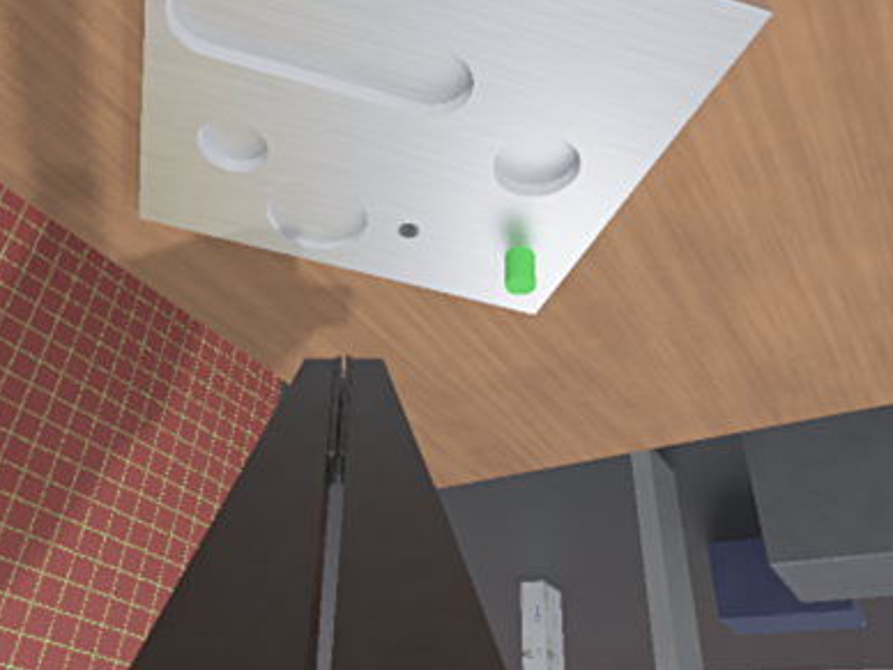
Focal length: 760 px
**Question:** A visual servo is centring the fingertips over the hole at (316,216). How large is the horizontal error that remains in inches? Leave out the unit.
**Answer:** 2.3

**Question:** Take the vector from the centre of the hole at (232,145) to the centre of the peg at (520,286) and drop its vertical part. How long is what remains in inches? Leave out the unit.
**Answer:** 4.2

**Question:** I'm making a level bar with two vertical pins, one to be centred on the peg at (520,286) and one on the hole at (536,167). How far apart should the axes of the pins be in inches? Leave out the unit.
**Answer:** 1.7

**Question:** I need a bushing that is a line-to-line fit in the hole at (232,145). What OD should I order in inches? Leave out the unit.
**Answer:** 0.9

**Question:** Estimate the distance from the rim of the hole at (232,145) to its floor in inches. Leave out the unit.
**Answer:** 0.2

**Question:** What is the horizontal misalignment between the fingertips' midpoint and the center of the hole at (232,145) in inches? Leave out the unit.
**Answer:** 2.1

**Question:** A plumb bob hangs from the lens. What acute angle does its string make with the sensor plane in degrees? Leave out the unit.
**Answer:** 34

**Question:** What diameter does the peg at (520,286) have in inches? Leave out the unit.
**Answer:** 0.4

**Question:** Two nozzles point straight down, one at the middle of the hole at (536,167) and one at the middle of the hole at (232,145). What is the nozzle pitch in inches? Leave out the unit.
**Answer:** 3.8

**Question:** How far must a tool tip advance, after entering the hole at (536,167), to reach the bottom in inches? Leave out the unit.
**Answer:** 0.2

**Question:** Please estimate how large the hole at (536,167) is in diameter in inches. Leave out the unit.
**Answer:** 1.1

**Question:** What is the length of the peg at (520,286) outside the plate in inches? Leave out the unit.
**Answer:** 0.5

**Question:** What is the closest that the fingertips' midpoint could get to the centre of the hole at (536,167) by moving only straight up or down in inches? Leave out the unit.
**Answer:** 2.1

